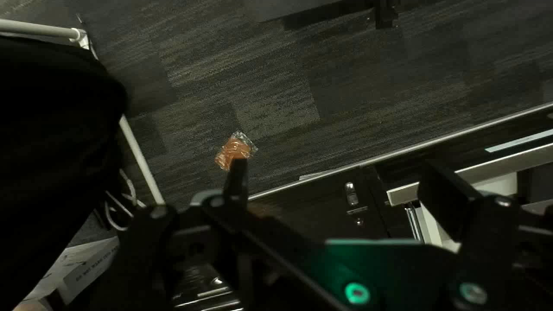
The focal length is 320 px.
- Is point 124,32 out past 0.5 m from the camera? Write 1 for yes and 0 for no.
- 1
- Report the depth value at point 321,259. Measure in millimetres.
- 77 mm or so.
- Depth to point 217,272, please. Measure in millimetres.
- The depth is 111 mm.
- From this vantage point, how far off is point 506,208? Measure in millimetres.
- About 112 mm.
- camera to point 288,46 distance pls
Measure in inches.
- About 42.0 in from the camera.
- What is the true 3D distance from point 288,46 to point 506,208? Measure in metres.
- Around 1.031 m, point to point.
